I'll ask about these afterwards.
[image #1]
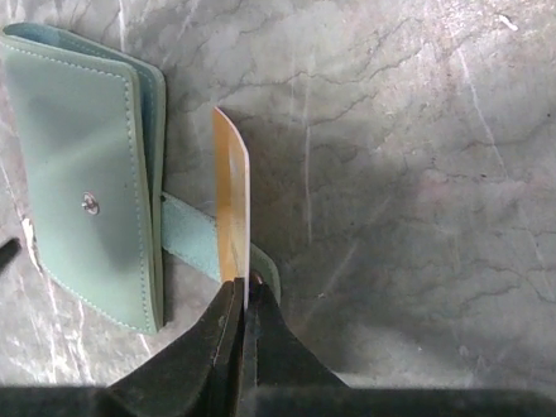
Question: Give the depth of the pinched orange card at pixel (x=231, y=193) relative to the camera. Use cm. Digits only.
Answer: 16.0

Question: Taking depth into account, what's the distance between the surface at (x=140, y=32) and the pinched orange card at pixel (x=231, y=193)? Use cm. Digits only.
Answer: 5.8

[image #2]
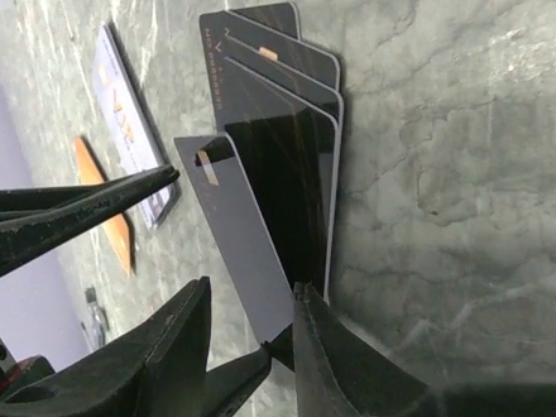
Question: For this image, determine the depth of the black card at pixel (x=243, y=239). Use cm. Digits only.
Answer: 17.6

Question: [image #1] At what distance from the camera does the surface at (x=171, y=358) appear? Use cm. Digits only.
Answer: 8.9

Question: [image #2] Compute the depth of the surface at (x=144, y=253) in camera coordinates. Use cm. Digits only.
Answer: 32.3

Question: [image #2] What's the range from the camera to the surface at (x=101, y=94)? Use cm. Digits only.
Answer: 27.9

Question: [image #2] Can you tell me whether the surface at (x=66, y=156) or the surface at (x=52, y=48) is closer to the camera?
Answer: surface at (x=52, y=48)

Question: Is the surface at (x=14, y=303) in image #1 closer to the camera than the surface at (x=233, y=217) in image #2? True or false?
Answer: False.

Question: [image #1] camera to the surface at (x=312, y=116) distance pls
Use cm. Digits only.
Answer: 13.5

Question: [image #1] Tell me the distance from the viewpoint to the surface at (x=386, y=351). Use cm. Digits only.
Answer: 14.3

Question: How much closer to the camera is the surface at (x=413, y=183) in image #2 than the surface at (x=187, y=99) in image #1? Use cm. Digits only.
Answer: 5.3

